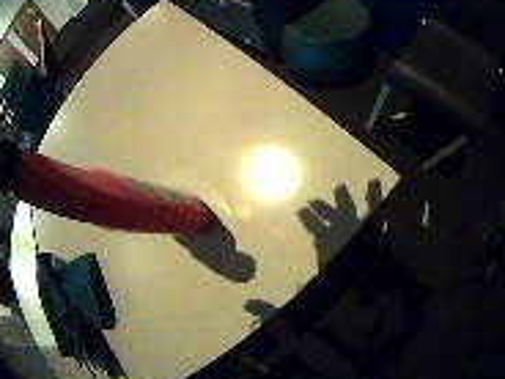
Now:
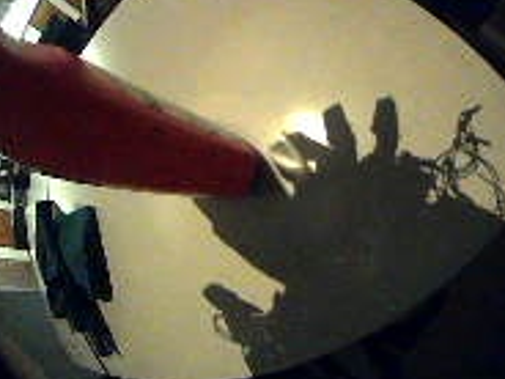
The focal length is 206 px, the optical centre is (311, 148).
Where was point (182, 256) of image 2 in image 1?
[169, 274]
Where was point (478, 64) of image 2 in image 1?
[335, 131]
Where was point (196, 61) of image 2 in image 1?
[161, 145]
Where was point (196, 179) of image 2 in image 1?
[177, 222]
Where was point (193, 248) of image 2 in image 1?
[175, 267]
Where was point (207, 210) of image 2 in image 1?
[181, 241]
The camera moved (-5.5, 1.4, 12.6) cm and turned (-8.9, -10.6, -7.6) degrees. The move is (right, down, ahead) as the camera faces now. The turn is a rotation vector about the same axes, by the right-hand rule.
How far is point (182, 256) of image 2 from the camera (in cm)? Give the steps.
In image 1: (169, 274)
Lens distortion: too large to triangulate
Depth ≈ 15.4 cm
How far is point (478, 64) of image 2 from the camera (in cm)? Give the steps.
In image 1: (335, 131)
Lens distortion: too large to triangulate
Depth ≈ 13.8 cm
